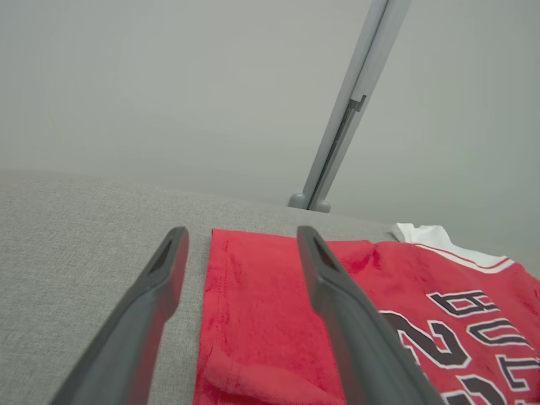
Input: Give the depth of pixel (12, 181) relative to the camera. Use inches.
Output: Around 12.2 inches.
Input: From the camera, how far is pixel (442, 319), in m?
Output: The depth is 0.250 meters.
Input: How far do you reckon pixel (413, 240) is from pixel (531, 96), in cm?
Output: Best guess: 54.5 centimeters.
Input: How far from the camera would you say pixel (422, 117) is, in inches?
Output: Depth: 25.7 inches.
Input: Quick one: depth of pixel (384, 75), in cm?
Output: Its depth is about 60.2 centimeters.
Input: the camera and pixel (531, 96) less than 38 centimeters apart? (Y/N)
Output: N
